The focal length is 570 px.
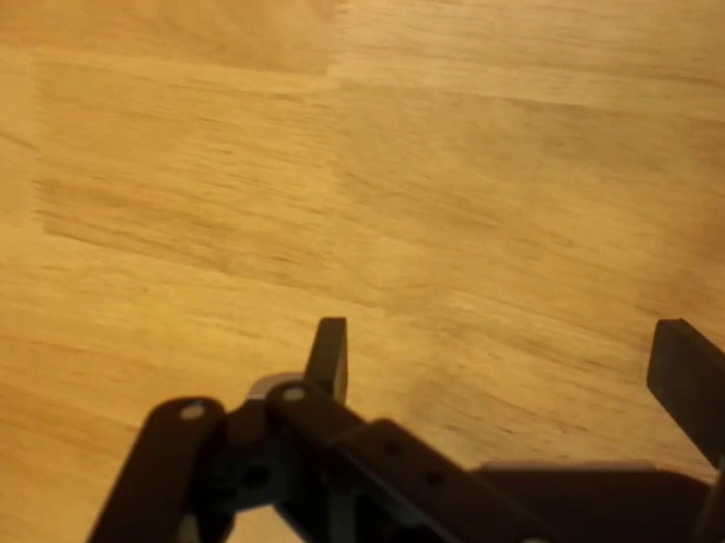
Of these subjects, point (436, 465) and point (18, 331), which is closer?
point (436, 465)

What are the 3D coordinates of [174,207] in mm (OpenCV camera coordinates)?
(-73, -25, 225)

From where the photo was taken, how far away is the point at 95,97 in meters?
0.230

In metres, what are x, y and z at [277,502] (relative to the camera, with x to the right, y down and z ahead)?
(-0.017, 0.047, 0.117)

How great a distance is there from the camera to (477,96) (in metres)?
0.178

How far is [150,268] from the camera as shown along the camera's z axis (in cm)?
23.4

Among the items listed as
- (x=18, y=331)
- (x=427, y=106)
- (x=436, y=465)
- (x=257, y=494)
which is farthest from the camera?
(x=18, y=331)

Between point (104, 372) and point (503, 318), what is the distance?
17.3cm

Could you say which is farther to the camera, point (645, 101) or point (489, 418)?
point (489, 418)

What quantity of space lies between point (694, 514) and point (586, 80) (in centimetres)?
12.7

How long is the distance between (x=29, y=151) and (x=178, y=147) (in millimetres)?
75

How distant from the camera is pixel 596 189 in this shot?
0.559 ft

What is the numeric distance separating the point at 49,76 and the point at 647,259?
0.772ft

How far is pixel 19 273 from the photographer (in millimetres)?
259

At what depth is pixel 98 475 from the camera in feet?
0.861

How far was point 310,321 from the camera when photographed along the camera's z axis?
212 millimetres

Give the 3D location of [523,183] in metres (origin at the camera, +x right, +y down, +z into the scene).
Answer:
(0.051, -0.028, 0.178)

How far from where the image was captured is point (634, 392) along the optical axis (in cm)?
17.6

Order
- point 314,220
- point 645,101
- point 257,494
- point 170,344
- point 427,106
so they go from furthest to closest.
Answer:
point 170,344, point 314,220, point 427,106, point 645,101, point 257,494

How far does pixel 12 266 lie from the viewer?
0.260 metres

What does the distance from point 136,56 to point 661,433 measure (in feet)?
0.748

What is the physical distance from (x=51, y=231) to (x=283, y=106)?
121 millimetres

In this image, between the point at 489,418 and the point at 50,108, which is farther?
the point at 50,108
